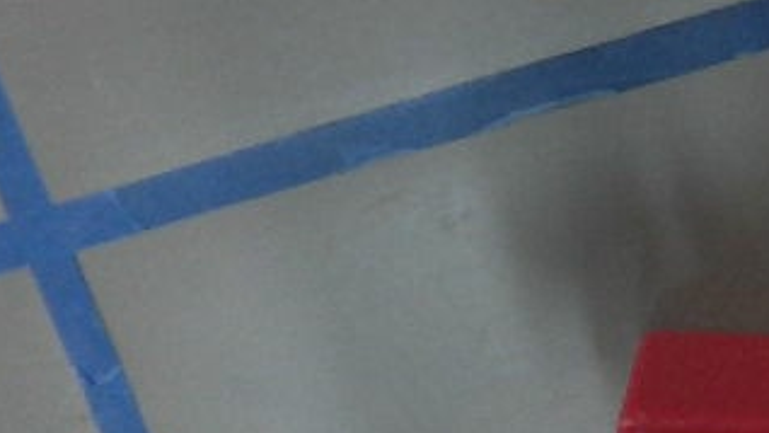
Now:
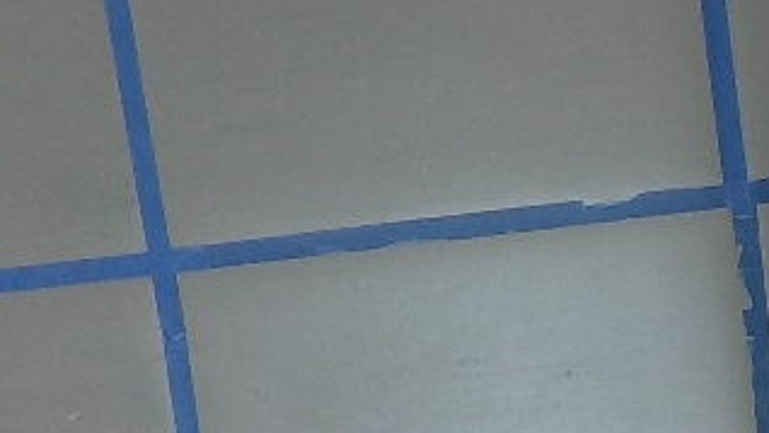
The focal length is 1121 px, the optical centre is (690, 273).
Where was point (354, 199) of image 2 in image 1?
[403, 39]
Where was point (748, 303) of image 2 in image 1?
out of view
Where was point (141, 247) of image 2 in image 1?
out of view
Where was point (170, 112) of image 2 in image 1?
out of view
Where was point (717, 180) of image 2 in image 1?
out of view
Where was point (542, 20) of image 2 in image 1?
out of view
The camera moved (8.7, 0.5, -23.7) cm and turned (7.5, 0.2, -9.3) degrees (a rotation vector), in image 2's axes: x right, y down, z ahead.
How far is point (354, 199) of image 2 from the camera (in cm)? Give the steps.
Match in image 1: (403, 39)
Lens distortion: small
Without the rotation = (403, 39) rotated by (-7.5, -0.2, 9.3) degrees = (434, 146)
Shift in x = 434 − 354 = 80 px
Pixels from centre = 434 − 690 = -256 px
Depth = (focal length × move right − pixels from centre × move ahead) / shift = (1121 × 8.7 − (-256) × (-23.7)) / 80 = (9752.7 − 6067.2) / 80 = 3685.5 / 80 = 46.1 cm
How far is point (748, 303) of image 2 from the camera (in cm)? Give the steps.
Match in image 1: out of view, so can't triangulate
Depth by eye ≈ 45.5 cm
